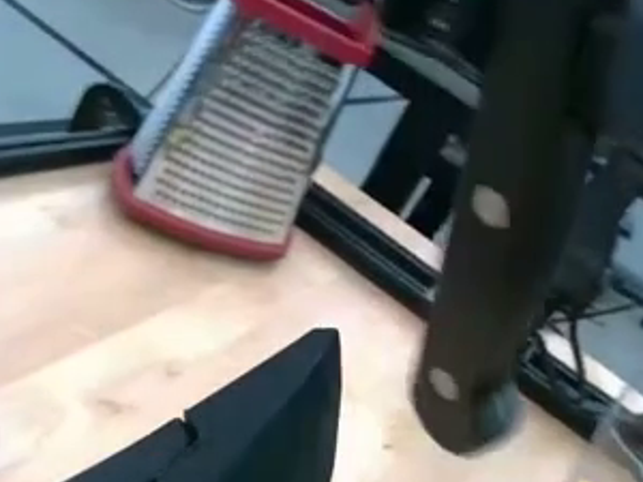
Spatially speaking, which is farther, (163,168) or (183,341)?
(163,168)

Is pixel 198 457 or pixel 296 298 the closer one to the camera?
pixel 198 457

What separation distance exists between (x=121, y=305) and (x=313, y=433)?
40.7cm

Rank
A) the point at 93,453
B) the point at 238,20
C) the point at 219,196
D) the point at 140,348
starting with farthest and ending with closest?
the point at 219,196, the point at 238,20, the point at 140,348, the point at 93,453

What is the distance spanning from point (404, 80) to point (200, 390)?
2.156 ft

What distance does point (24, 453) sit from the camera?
1.174 ft

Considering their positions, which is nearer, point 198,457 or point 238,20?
point 198,457

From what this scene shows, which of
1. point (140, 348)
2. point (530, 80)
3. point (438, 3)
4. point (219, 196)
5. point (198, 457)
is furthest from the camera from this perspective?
point (219, 196)

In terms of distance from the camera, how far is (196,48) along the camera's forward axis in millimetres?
538

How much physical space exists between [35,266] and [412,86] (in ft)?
2.108

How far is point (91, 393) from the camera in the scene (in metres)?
0.407

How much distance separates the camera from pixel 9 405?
0.376 m

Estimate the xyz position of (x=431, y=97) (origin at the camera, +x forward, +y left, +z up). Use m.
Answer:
(0.972, -0.159, 0.204)

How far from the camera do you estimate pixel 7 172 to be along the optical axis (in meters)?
0.535

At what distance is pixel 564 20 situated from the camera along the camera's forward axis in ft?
0.275

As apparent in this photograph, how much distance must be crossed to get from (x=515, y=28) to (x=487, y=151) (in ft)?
0.059

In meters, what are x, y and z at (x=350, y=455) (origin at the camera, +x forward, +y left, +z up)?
(0.456, -0.020, -0.139)

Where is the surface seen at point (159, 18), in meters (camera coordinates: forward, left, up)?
(4.048, 0.887, 1.254)

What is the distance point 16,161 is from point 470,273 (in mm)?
500

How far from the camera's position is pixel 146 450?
7.1 cm

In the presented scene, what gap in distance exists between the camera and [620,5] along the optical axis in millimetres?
79

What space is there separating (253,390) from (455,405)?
0.173ft

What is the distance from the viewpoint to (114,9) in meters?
3.819
